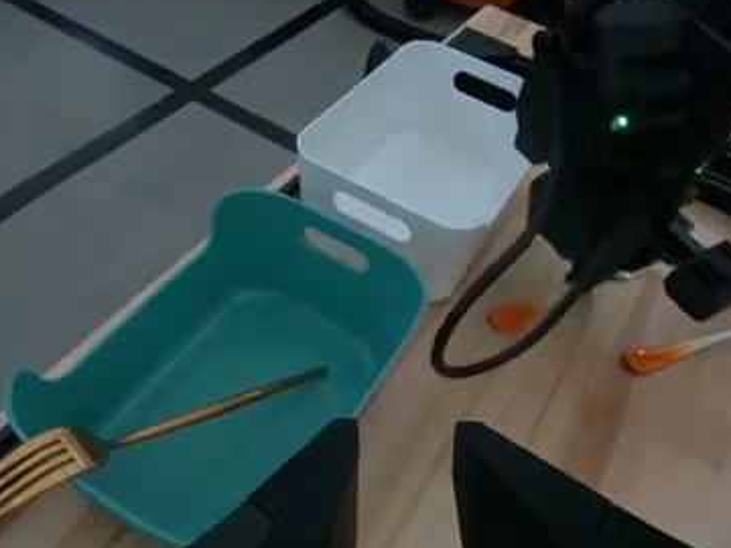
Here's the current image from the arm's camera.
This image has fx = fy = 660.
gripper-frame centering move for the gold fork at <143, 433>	11.9 cm left, 10.1 cm down
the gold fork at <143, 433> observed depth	33.2 cm
